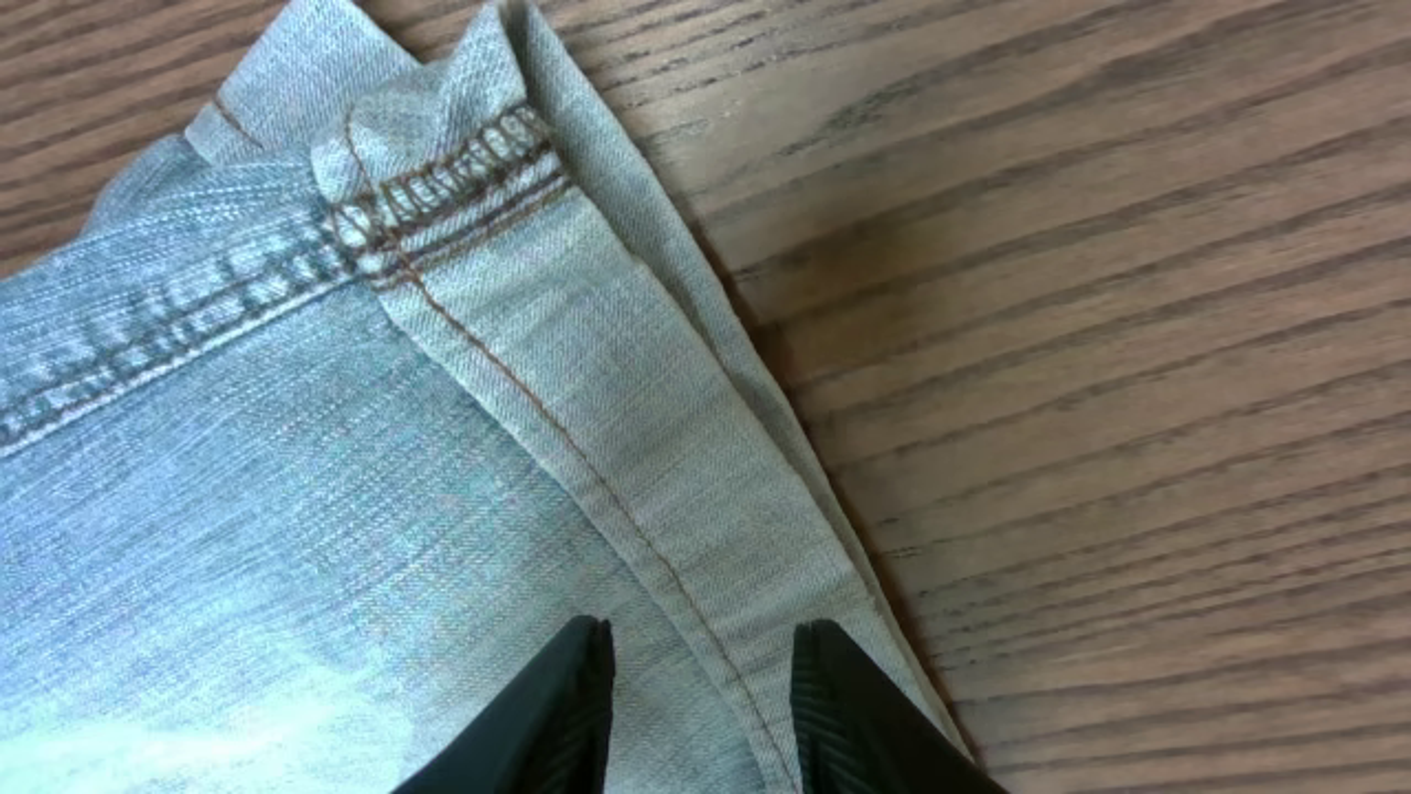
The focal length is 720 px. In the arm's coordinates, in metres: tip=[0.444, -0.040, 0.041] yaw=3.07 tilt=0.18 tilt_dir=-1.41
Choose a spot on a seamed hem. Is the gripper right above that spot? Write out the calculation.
Seamed hem: pixel (442, 166)
Going straight down, the gripper lands at: (709, 521)
Error right in the picture ~ -0.046 m
Error up in the picture ~ 0.065 m
Picture right, in the arm's axes = (cos(yaw), sin(yaw)) = (cos(3.07), sin(3.07)) = (-0.997, 0.072)
Picture up, in the arm's axes = (-sin(yaw), cos(yaw)) = (-0.072, -0.997)
Move = error right * picture right + error up * picture up = -0.046 * (-0.997, 0.072) + 0.065 * (-0.072, -0.997) = (0.041, -0.068) m
Target = tip + move = (0.444, -0.040) + (0.041, -0.068) = (0.485, -0.108) m
Length of the move = sqrt(0.041**2 + (-0.068)**2) = 0.079 m
Lined up (within 0.02 m)? 0.079 >= 0.02, so no
